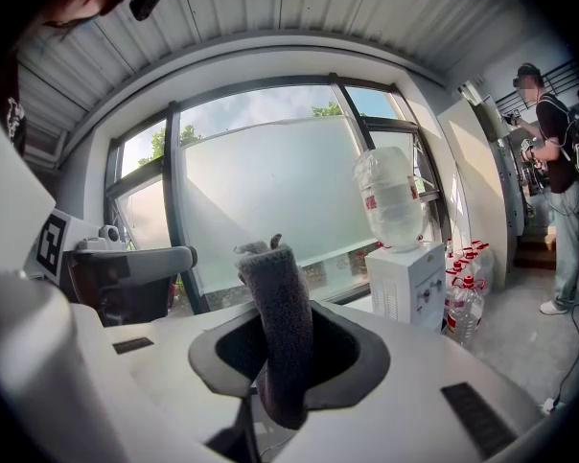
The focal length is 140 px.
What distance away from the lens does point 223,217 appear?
106.2cm

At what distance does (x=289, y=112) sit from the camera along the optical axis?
1.114 m

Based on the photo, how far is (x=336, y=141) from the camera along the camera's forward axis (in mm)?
1152

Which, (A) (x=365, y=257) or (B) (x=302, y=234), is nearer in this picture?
(A) (x=365, y=257)

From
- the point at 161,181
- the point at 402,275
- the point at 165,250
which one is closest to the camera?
the point at 165,250

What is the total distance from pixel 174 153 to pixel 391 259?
1663 millimetres

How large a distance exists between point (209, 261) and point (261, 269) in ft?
3.871

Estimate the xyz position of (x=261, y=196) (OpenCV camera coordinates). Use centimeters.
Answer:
(-21.8, -26.6, 108.9)

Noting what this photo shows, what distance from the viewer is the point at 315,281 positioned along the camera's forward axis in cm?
121.7

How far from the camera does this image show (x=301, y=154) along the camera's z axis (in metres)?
1.119

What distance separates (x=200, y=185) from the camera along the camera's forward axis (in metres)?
1.042

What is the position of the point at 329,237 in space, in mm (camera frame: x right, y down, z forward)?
(320, 46, 1141)

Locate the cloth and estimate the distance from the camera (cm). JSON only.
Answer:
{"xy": [279, 320], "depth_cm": 7.0}

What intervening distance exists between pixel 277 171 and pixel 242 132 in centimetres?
48.1

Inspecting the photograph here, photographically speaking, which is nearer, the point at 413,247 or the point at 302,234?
the point at 413,247

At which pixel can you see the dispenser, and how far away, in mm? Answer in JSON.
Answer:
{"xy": [410, 283], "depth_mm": 444}

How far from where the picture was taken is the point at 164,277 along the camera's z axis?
0.110 m

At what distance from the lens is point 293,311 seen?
0.071 m

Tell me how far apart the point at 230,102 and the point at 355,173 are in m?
1.358
